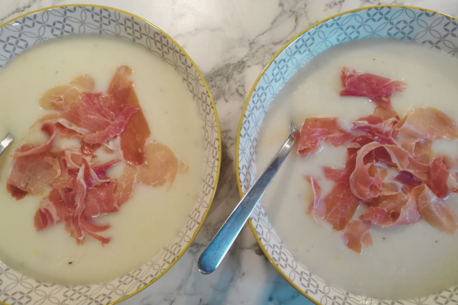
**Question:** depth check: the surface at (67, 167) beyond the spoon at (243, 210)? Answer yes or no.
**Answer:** yes

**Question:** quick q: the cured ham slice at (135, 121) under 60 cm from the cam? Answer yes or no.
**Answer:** yes

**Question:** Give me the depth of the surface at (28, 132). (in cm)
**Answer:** about 28.2 cm

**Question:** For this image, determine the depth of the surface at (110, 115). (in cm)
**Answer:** about 28.1 cm

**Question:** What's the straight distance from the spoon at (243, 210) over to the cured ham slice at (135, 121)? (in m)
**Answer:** about 0.117 m

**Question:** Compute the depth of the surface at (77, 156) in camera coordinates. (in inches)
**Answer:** about 10.9 in

